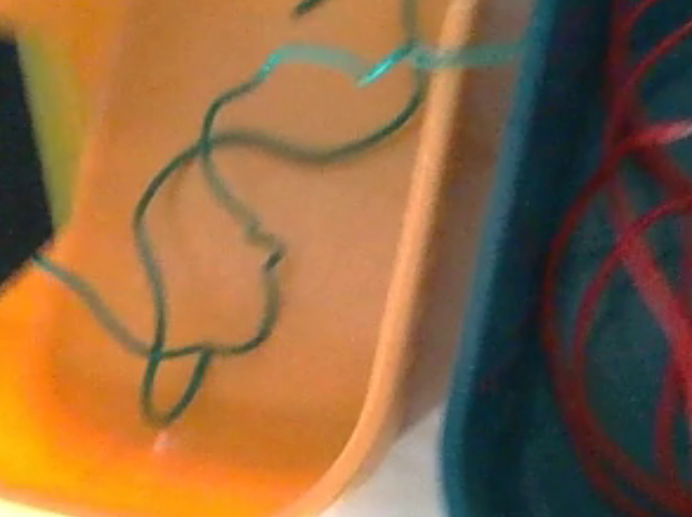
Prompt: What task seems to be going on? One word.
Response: Sorting

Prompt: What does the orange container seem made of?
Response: Smooth plastic

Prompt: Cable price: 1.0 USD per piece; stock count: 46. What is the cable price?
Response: The cable price is 1.0 USD per piece.

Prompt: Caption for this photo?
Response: Green and red strands in separate trays

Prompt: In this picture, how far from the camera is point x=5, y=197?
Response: 6 in

